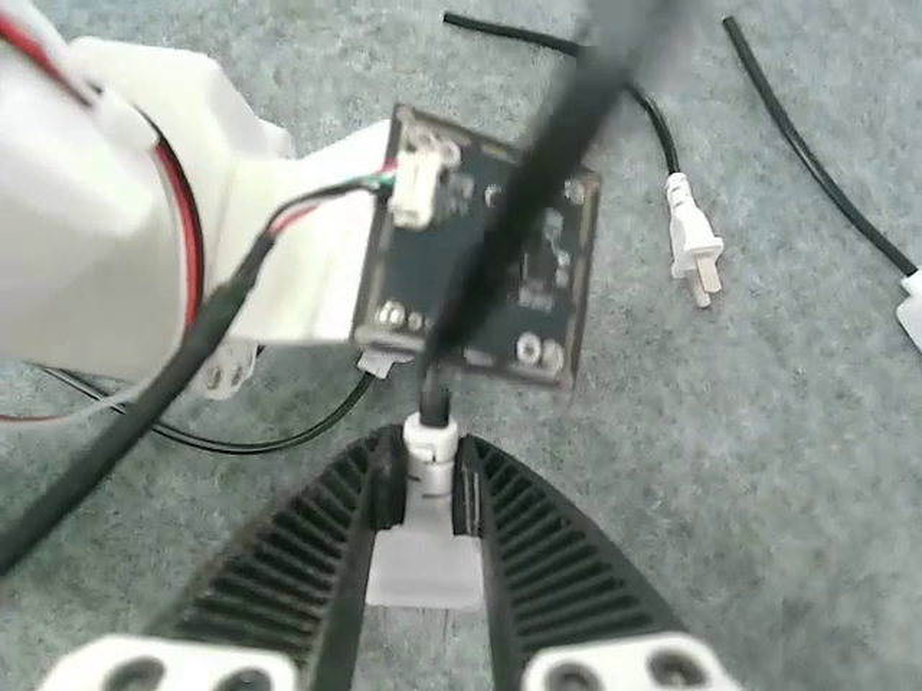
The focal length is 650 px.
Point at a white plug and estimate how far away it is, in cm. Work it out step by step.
Position in the image: (696, 248)
Edges: (693, 199), (701, 307)
Apparent size = √((701 − 693)² + (307 − 199)²) = 108 px
Real size ≈ 4.0 cm
Distance = focal length × real size / apparent size = 650 × 4.0 / 108 = 24.1 cm
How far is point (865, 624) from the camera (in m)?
0.228
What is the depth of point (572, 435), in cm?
23.2
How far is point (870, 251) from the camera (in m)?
0.262
